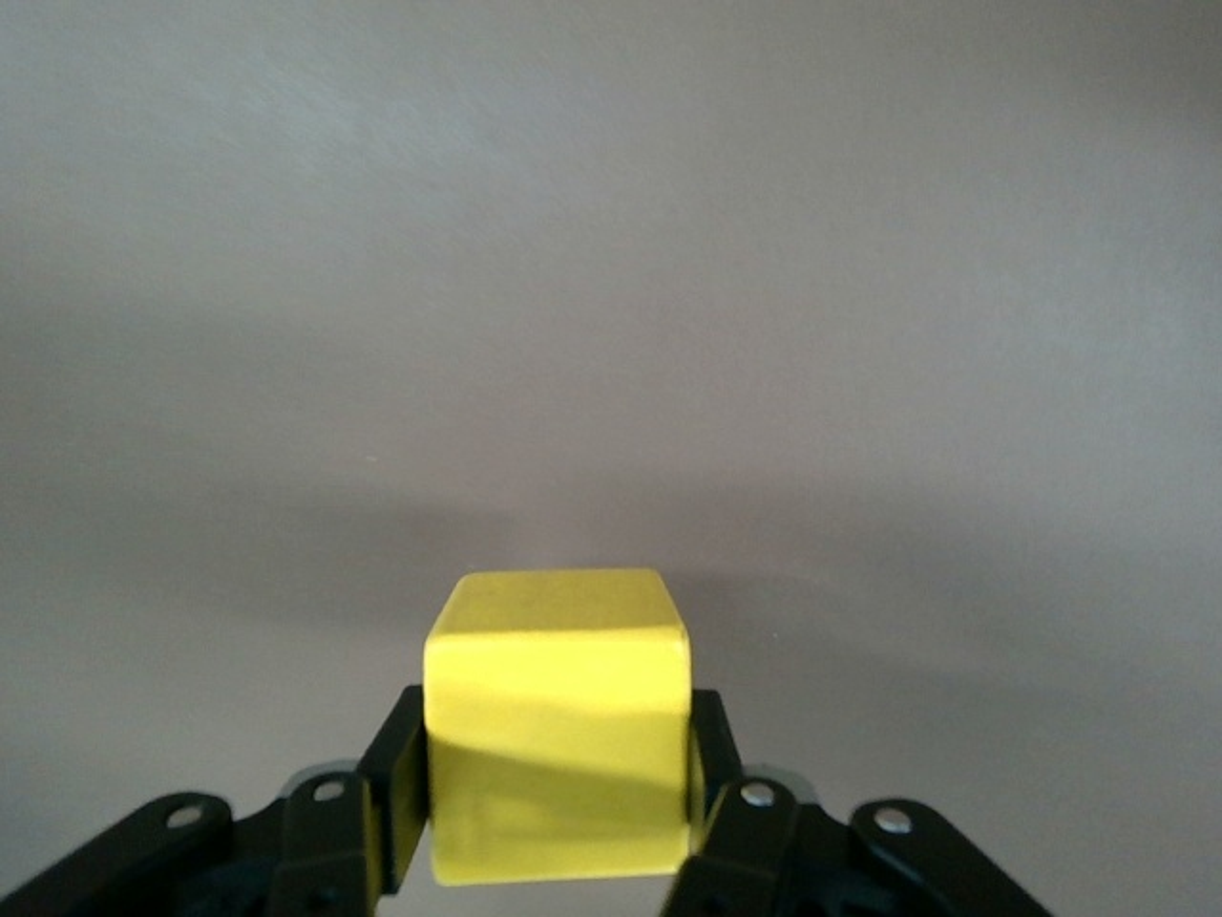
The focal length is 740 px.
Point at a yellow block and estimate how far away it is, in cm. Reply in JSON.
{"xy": [558, 669], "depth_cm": 13.8}
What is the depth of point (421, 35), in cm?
23.4
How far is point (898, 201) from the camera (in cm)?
23.8
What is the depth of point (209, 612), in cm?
27.4
